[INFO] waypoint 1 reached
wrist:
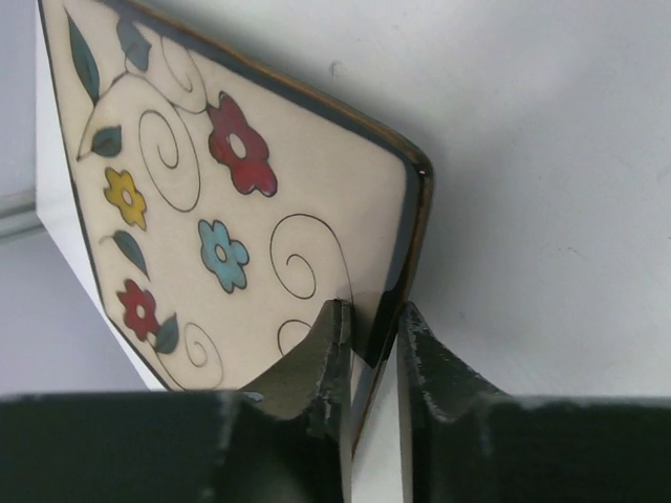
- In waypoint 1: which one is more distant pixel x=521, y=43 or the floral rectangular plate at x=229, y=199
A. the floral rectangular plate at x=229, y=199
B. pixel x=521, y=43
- A.
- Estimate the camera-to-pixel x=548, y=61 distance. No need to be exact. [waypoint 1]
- 4 inches.
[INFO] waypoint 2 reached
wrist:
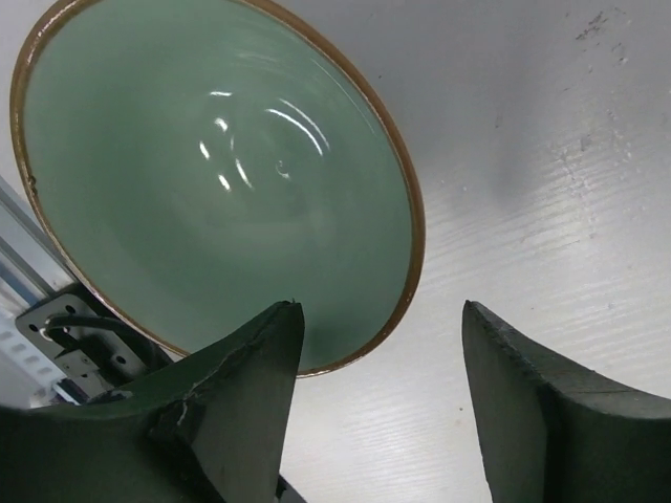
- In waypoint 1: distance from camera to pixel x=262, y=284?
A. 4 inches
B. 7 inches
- B.
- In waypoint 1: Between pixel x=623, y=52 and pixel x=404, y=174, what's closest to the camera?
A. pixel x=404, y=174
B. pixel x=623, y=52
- B.
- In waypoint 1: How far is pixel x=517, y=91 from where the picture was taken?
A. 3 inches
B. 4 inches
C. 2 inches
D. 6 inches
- B.
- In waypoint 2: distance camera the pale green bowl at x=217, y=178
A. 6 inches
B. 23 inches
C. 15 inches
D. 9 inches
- A.
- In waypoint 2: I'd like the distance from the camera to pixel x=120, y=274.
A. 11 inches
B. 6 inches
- B.
